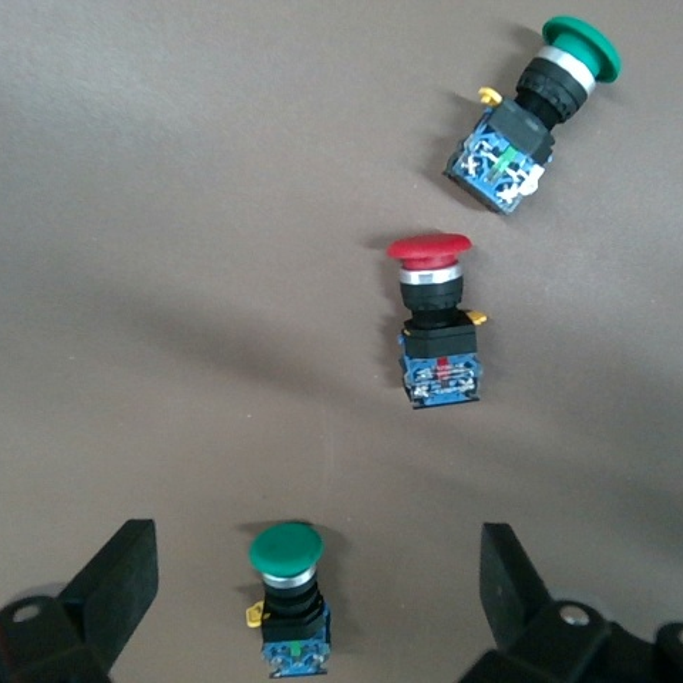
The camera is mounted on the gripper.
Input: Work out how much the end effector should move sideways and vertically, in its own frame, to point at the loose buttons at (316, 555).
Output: left 0.9 cm / down 5.4 cm
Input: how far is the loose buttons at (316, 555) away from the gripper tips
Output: about 12.6 cm
